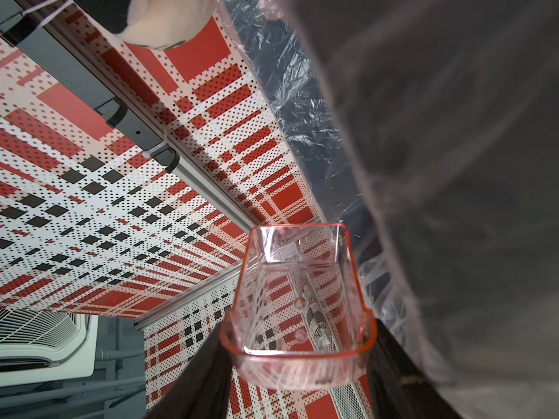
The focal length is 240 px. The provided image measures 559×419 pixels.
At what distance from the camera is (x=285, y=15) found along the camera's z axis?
0.560 feet

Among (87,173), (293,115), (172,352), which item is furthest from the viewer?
(172,352)

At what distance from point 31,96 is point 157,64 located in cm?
13.7

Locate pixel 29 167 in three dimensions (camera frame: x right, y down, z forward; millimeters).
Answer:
(-331, -53, 338)

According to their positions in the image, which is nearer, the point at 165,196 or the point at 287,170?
the point at 165,196

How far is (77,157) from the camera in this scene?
34.9 cm

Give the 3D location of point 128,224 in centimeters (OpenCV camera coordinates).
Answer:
(-29.0, 2.6, 47.8)

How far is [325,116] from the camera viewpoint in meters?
0.23

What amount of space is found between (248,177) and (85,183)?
10.30 inches

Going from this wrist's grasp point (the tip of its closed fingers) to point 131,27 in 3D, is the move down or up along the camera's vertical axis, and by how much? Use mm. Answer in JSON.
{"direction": "up", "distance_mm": 178}

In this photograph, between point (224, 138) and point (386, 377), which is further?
point (224, 138)

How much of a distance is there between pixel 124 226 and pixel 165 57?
314 mm

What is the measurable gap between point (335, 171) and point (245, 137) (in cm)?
24.4

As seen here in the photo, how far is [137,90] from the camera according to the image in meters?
0.32

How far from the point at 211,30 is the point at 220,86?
6.6 centimetres

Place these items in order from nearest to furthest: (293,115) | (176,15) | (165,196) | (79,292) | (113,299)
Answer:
(176,15)
(293,115)
(165,196)
(79,292)
(113,299)

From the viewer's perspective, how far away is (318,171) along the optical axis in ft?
0.78

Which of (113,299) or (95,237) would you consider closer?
(95,237)

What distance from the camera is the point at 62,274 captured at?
521mm

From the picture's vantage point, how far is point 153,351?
0.76m

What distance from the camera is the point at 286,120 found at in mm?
230

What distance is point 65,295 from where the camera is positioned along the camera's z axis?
0.58 meters

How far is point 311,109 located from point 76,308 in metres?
0.75

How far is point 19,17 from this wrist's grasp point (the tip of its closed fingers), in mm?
315

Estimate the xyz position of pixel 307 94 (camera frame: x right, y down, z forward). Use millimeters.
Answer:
(27, -101, 216)

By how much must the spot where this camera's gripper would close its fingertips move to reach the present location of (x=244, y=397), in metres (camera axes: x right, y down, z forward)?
(-0.098, 0.408, 0.533)

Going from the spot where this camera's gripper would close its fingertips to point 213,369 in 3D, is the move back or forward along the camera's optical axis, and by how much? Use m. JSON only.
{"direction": "back", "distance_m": 0.019}
